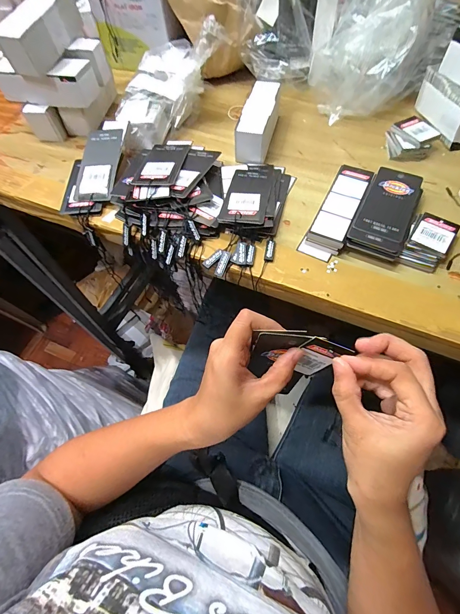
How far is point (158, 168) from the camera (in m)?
0.384
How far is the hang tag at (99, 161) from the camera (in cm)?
39.6
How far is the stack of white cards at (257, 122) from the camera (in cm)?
41.9
